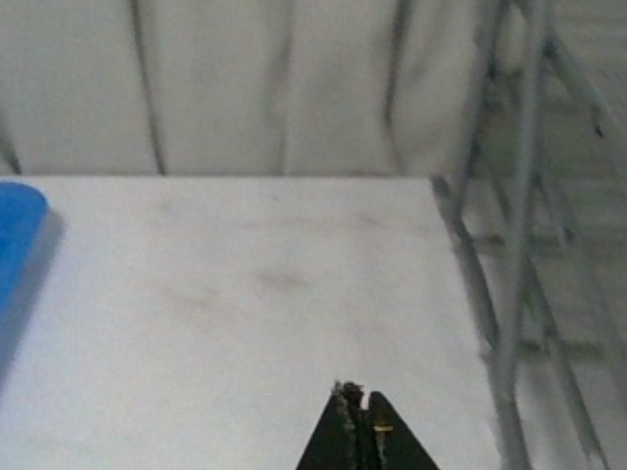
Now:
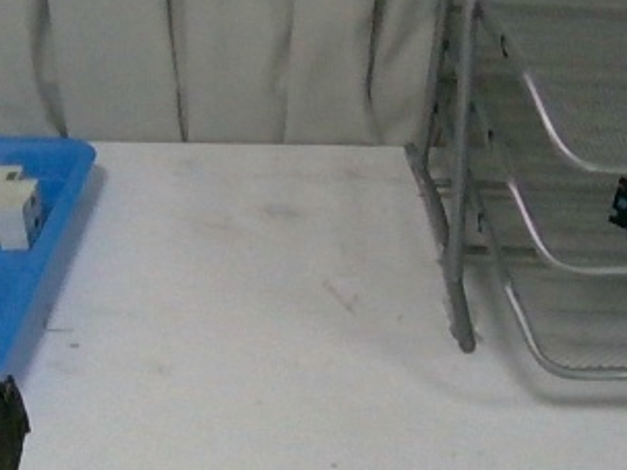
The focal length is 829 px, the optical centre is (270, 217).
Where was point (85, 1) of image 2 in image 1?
[28, 12]
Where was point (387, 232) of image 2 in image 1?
[414, 309]
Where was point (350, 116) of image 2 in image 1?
[365, 143]
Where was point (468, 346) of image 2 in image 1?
out of view
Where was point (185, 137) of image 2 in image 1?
[162, 169]
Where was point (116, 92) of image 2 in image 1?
[75, 120]
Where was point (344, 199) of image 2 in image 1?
[358, 258]
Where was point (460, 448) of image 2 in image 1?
out of view
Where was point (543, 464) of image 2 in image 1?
out of view
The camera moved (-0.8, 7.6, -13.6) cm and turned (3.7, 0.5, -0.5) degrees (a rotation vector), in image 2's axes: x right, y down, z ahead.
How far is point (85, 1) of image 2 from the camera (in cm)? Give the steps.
Same point in image 1: (28, 12)
Lens distortion: small
With the camera's turn undone = (28, 12) rotated by (-3.7, -0.5, 0.5) degrees = (25, 65)
Disparity in y = 65 - 1 = 64 px
Pixels from centre = 65 - 217 = -152 px
Depth = (focal length * move down - pixels from centre * move ahead) / disparity = (829 * 7.6 - (-152) * (-13.6)) / 64 = (6300.4 - 2067.2) / 64 = 4233.2 / 64 = 66.1 cm
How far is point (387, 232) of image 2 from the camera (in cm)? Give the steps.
Same point in image 1: (414, 309)
Lens distortion: small
With the camera's turn undone = (414, 309) rotated by (-3.7, -0.5, 0.5) degrees = (407, 365)
Disparity in y = 365 - 232 = 133 px
Pixels from centre = 365 - 217 = 148 px
Depth = (focal length * move down - pixels from centre * move ahead) / disparity = (829 * 7.6 - 148 * (-13.6)) / 133 = (6300.4 - (-2012.8)) / 133 = 8313.2 / 133 = 62.5 cm
